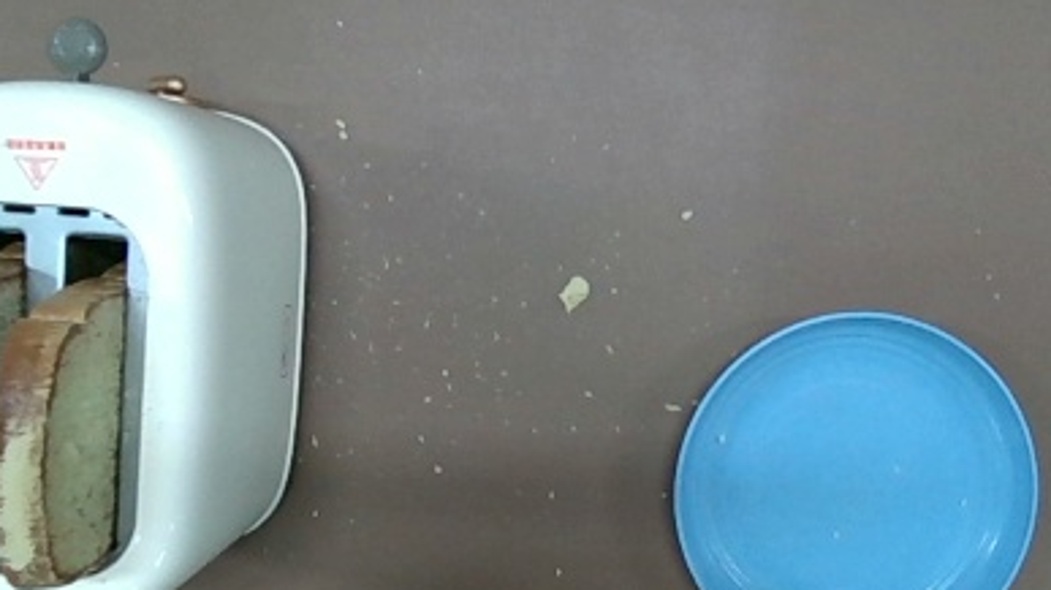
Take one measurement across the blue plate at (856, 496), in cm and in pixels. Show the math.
Actual size ≈ 19.7 cm
Edge pixels: (674, 490), (1036, 490)
Apparent size = 1036 - 674 = 362 px
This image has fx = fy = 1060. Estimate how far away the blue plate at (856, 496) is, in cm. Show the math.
Distance from the camera = focal length * actual size / apparent size = 1060 * 19.7 / 362 = 57.7 cm
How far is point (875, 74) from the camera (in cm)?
57.8
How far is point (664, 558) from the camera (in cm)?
59.0
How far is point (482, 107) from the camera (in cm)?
57.6
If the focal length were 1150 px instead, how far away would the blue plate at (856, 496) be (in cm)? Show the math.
Distance from the camera = focal length * actual size / apparent size = 1150 * 19.7 / 362 = 62.6 cm
